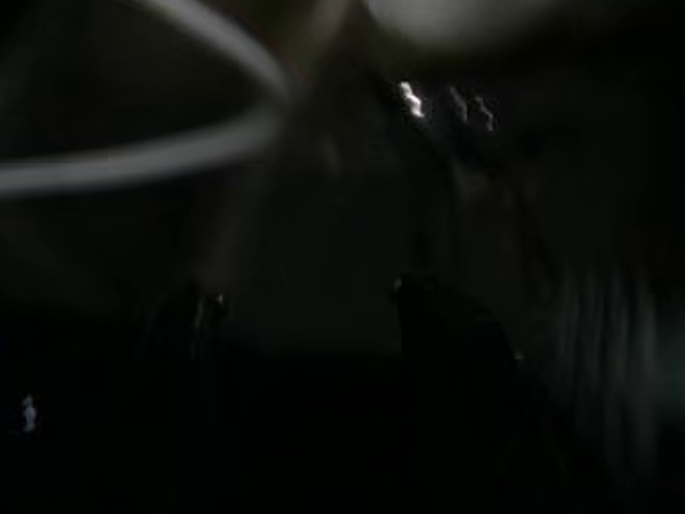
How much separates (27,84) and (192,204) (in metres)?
0.11

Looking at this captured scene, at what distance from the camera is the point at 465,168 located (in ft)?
1.62

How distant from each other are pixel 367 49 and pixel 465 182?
12.7 centimetres

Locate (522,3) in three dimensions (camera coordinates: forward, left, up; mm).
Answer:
(524, -111, 158)

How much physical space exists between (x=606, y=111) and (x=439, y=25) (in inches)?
4.92

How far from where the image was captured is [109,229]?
395 millimetres

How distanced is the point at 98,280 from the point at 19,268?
4.7 centimetres

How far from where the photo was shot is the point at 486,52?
519 mm

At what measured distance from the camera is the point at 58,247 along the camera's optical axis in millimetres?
367

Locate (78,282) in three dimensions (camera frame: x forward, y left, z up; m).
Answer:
(0.377, 0.122, -0.012)

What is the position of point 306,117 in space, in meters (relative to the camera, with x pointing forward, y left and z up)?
(0.540, 0.023, 0.091)

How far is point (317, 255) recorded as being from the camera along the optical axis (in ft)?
1.59

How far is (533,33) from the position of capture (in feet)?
1.69

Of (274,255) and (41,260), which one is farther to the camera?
(274,255)

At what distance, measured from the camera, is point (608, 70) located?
0.48 metres

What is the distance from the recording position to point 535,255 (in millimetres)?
447

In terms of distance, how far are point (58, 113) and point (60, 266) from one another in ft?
0.25

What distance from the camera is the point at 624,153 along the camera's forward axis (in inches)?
17.89

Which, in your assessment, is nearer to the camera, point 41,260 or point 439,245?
point 41,260

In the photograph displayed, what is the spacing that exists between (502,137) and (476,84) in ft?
0.14

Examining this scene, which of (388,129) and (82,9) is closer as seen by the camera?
(82,9)
